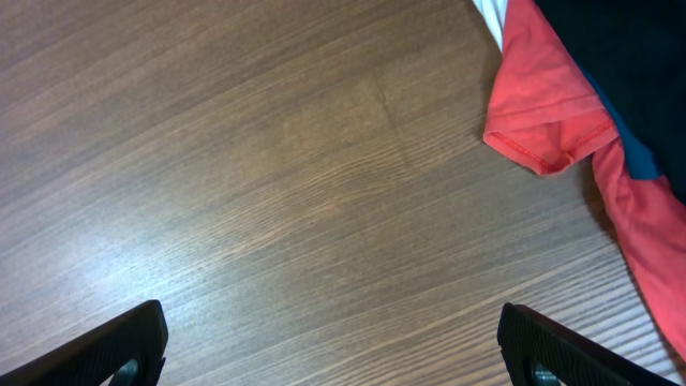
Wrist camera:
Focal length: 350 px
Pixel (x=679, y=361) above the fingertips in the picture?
no
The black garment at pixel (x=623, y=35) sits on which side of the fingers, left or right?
right
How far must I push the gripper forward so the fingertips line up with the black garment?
about 23.1 cm
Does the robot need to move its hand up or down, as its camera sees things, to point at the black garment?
up
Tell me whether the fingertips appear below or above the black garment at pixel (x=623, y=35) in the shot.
below
